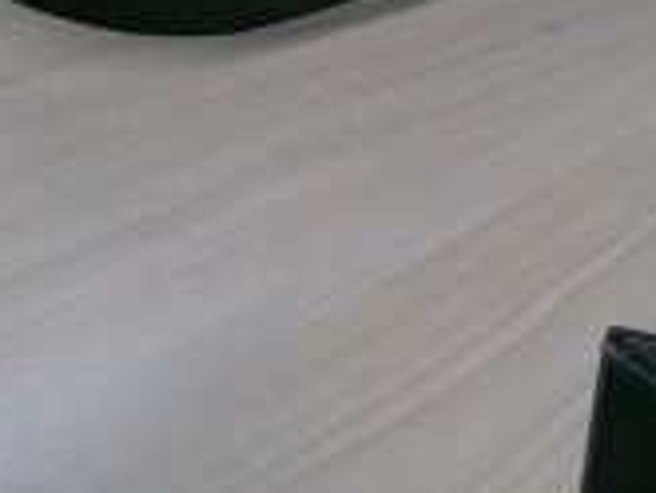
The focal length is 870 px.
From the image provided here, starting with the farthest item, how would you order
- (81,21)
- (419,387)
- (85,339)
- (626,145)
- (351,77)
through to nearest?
(626,145)
(351,77)
(81,21)
(419,387)
(85,339)

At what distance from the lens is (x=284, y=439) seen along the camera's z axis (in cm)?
16.3

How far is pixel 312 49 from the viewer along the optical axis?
0.234m

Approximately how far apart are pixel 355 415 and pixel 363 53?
109mm

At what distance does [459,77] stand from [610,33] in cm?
7.1

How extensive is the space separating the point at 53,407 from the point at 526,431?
0.327ft

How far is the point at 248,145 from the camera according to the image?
8.09 inches

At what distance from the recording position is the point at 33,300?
15.9 cm

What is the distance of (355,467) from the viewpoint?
0.167m

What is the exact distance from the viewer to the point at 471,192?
0.741 feet

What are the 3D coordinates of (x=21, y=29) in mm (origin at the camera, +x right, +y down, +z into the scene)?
(-72, -51, 198)

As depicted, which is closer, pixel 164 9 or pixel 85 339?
pixel 85 339

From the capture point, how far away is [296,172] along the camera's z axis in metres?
0.206

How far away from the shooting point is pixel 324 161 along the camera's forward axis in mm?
212

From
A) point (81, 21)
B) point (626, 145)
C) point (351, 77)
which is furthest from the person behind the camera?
point (626, 145)

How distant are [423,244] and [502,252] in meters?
0.022

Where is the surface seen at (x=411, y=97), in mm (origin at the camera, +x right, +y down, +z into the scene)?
(21, -39, 239)

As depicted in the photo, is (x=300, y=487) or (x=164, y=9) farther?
(x=164, y=9)

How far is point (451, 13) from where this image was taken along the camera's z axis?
0.268m

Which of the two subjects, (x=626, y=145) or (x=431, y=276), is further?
(x=626, y=145)

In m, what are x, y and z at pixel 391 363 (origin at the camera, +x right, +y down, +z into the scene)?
(0.013, 0.025, 0.184)

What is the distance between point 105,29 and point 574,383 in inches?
5.40

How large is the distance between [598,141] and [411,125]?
60 millimetres
